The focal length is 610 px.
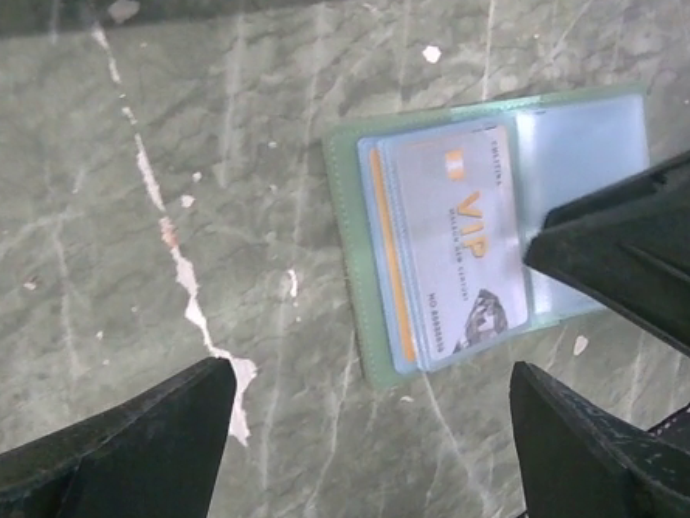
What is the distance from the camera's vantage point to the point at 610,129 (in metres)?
0.289

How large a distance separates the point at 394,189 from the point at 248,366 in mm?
88

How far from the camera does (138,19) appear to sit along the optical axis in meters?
0.199

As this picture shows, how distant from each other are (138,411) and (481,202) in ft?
0.578

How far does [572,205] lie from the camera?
0.246 metres

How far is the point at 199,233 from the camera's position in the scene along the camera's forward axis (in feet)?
0.700

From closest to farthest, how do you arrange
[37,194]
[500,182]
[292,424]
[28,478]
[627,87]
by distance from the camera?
[28,478] < [37,194] < [292,424] < [500,182] < [627,87]

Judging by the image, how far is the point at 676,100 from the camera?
1.011ft

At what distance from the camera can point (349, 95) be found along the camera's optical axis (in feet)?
0.759

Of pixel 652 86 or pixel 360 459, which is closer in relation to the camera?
pixel 360 459

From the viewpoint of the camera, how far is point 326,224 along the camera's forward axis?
233mm

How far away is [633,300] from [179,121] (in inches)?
6.70

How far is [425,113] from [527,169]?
0.055 m

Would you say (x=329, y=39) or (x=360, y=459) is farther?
(x=360, y=459)

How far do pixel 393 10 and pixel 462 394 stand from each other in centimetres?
16.3

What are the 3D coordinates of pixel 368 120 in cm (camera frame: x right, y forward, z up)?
(0.9, 23.5, 5.3)

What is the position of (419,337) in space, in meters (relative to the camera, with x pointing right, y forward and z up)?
(0.030, 0.243, -0.032)

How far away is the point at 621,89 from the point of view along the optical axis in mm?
290

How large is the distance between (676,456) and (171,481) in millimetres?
93

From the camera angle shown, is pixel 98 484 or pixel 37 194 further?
pixel 37 194

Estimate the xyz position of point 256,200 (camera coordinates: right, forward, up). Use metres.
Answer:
(-0.031, 0.220, 0.020)

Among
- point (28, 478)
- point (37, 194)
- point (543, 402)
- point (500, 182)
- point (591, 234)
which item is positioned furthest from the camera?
point (500, 182)

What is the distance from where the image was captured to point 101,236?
0.200 meters
